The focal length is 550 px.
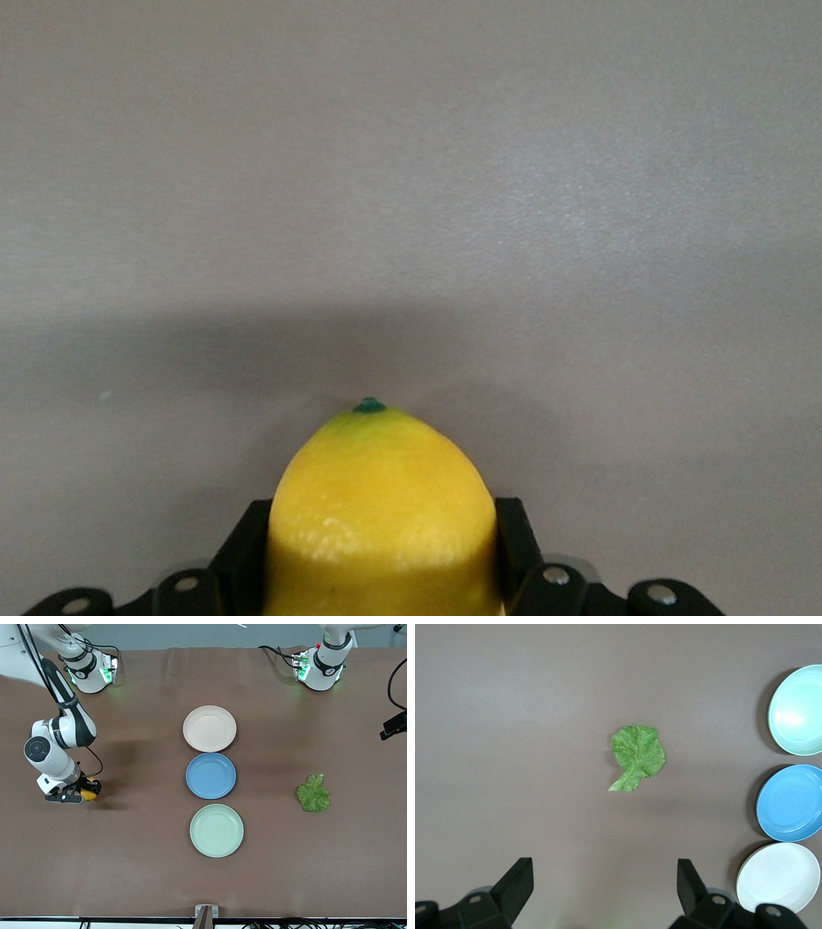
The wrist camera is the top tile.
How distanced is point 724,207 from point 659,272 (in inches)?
1.14

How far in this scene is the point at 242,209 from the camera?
17.5 cm

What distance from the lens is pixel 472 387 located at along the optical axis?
177 mm

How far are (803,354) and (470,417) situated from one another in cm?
11.0

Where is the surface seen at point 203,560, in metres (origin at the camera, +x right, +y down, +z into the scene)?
(-0.069, 0.084, 0.180)

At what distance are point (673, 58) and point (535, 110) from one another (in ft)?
0.15

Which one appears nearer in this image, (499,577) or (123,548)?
(499,577)

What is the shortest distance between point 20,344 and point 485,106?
166 millimetres

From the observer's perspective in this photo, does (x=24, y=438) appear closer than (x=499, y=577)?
No

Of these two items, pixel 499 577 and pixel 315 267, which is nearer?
pixel 499 577

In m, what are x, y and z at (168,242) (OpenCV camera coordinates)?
(-0.076, -0.021, 0.176)

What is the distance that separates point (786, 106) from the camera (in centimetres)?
17.1

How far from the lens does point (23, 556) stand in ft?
0.60

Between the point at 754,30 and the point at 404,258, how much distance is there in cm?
13.0

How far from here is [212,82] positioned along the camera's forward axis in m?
0.17

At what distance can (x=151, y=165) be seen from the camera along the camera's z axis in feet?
0.57

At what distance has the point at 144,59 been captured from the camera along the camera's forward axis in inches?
6.81

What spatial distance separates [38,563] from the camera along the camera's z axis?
0.597 feet

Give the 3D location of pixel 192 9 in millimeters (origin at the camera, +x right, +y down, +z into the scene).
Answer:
(-67, -92, 172)

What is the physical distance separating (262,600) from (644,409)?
0.13m

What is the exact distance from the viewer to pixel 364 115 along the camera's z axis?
17.3 cm
